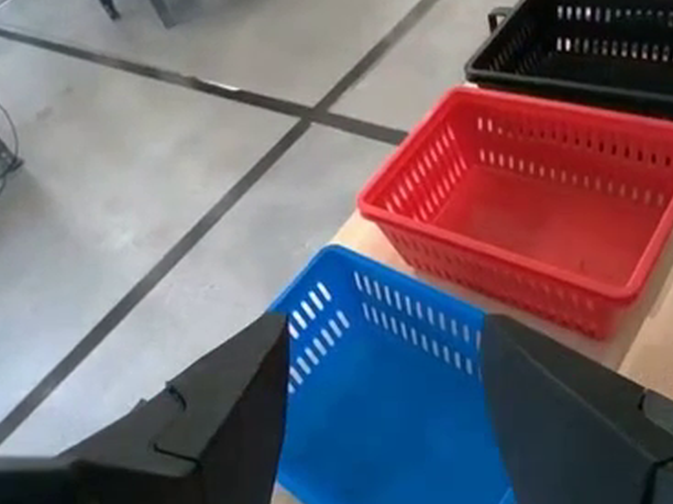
As viewed by the camera, the gripper fingers sit, relative to the black basket near [637, 50], on the left.
In image coordinates, the gripper lies on the following side of the red basket near [527, 197]: left.
Moving the blue basket near [393, 470] over to the red basket near [527, 197] requires a horizontal shift in the frame to the right.
the depth move for the blue basket near [393, 470] to reach the black basket near [637, 50], relative to the camera, is farther
For the blue basket near [393, 470] versus the red basket near [527, 197] in the camera frame, the vertical direction is down.
For the black basket near [637, 50] versus the blue basket near [393, 470] in the camera frame, the vertical direction is up.
